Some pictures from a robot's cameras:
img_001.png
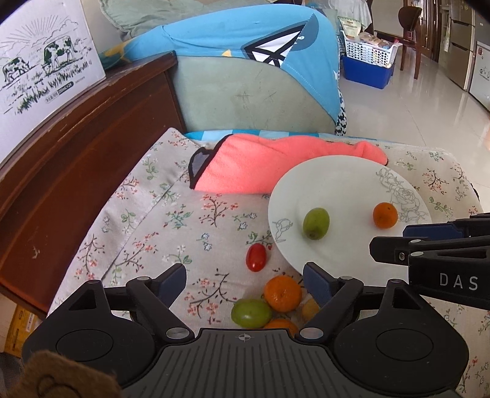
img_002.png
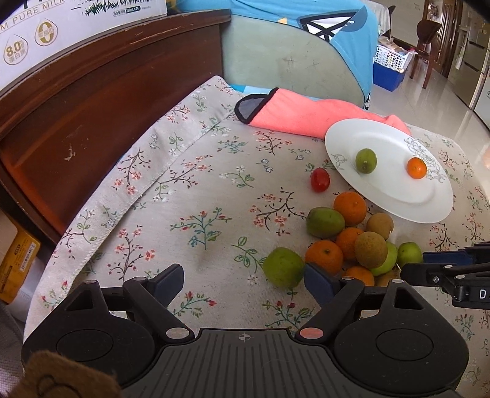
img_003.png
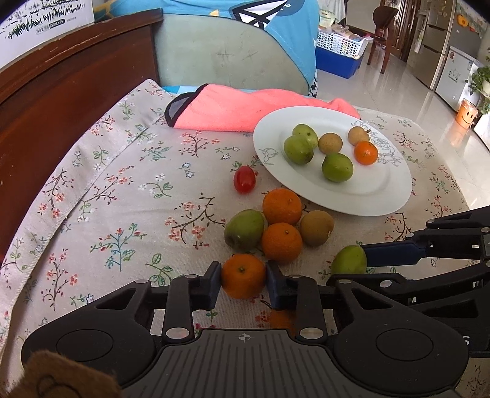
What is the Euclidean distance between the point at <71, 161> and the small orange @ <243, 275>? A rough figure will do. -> approx. 24 centimeters
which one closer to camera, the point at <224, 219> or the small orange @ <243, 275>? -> the small orange @ <243, 275>
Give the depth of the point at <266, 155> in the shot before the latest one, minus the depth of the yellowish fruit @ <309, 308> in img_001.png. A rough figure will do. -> 10 centimeters
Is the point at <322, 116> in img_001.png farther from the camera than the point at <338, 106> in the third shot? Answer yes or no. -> yes
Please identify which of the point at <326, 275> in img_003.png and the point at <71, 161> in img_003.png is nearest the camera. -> the point at <326, 275> in img_003.png
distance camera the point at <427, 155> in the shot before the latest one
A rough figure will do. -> approx. 27 centimeters
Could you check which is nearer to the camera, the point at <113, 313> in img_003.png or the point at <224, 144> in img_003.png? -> the point at <113, 313> in img_003.png
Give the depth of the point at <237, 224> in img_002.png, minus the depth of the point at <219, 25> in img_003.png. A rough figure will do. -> -10 centimeters
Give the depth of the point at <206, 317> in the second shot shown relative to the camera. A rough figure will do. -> approx. 16 centimeters
